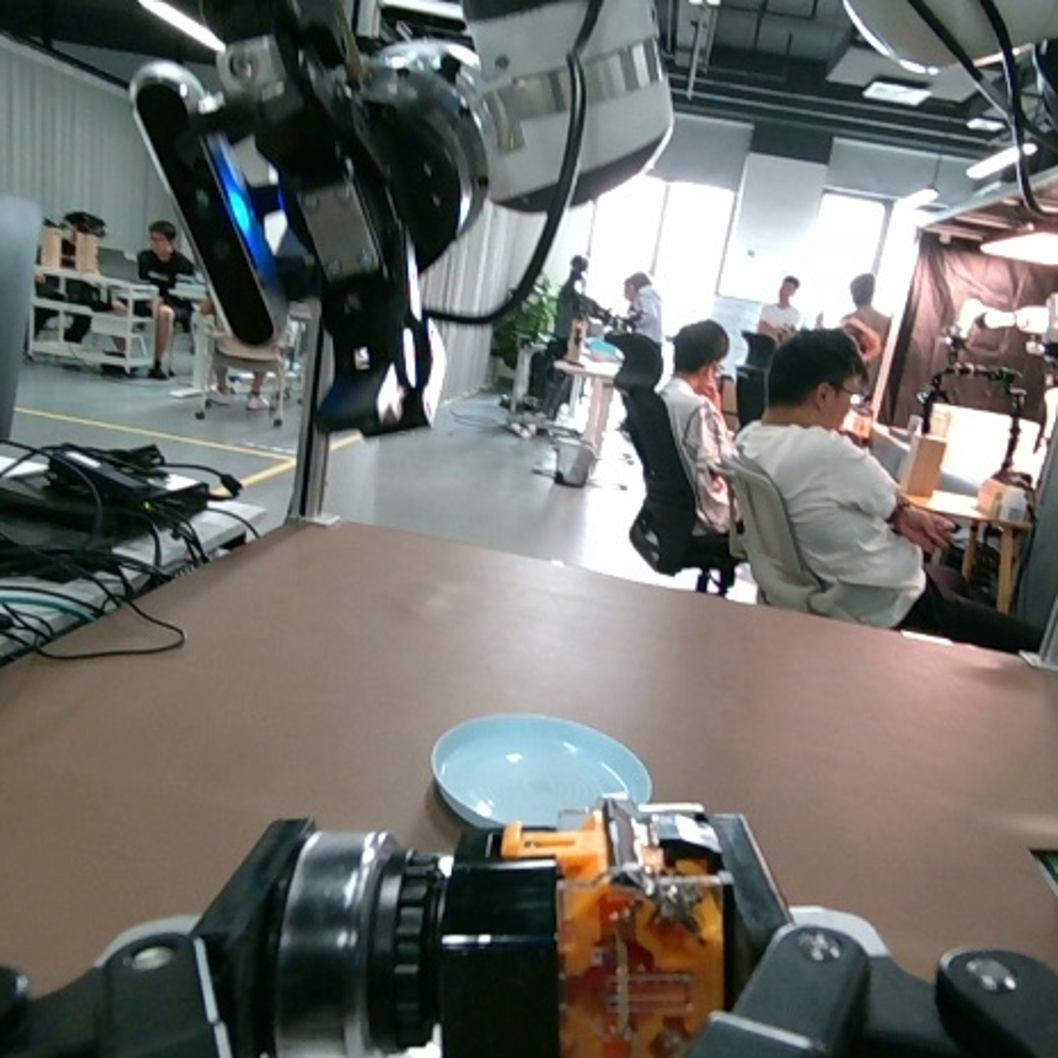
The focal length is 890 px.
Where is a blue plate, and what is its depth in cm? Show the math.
Position in the image: (527, 771)
Endpoints: (434, 773), (641, 764)
Size in pixels = √((641 - 434)² + (773 - 764)²) = 207 px
Real size ≈ 18.0 cm
Depth = focal length · real size / size in pixels = 890 · 18.0 / 207 = 77.4 cm
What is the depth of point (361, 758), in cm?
75.6
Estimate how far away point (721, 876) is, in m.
0.132
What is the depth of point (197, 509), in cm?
136.2
